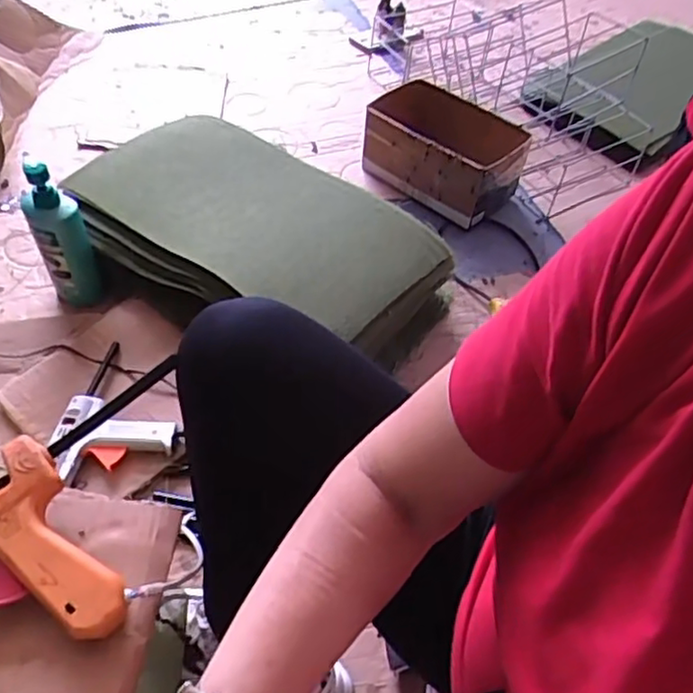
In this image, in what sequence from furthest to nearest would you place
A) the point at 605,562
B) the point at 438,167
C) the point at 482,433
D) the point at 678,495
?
the point at 438,167 → the point at 482,433 → the point at 605,562 → the point at 678,495

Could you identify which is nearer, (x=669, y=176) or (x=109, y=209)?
(x=669, y=176)

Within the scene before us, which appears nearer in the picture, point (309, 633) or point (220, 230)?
point (309, 633)

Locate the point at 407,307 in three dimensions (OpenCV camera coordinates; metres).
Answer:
(0.094, -0.061, 1.042)

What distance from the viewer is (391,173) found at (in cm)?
133.8

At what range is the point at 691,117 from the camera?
0.999m

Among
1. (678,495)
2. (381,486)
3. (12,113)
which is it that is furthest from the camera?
(12,113)

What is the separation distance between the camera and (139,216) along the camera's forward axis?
1038 millimetres

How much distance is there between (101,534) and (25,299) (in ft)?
2.317

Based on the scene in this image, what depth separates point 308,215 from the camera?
3.519 feet

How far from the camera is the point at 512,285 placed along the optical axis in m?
1.220

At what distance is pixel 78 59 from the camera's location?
1558 mm

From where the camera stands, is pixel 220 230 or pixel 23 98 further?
pixel 23 98

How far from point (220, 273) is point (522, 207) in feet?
2.312

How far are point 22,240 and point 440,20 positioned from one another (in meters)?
1.179

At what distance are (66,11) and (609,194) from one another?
4.560 ft

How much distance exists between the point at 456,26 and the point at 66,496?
157.5cm

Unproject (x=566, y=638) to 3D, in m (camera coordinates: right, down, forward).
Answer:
(0.105, 0.140, 0.321)

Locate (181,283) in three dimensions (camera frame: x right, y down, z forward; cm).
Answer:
(-24.7, -9.5, 100.2)

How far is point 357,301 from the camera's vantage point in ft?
3.223

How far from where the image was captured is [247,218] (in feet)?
3.437

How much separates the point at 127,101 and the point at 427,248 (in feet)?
2.701

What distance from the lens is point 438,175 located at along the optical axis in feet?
4.219
